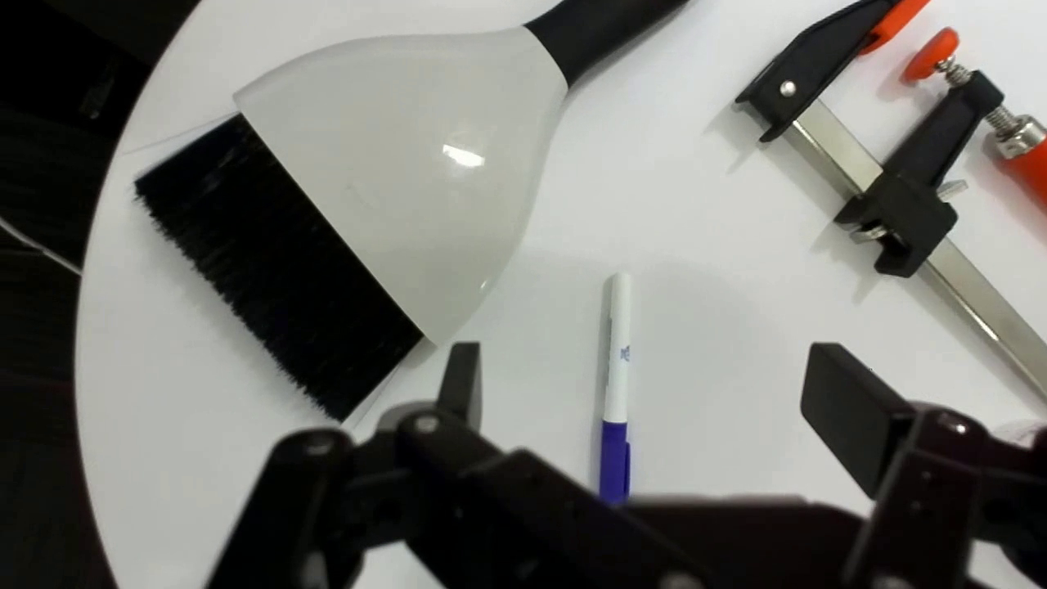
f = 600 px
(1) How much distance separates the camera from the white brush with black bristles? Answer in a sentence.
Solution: Seen from the camera, the white brush with black bristles lies at a depth of 10.5 in.
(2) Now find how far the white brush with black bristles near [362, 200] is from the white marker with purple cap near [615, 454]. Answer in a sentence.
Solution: The white brush with black bristles near [362, 200] lies at a distance from the white marker with purple cap near [615, 454] of about 6.8 in.
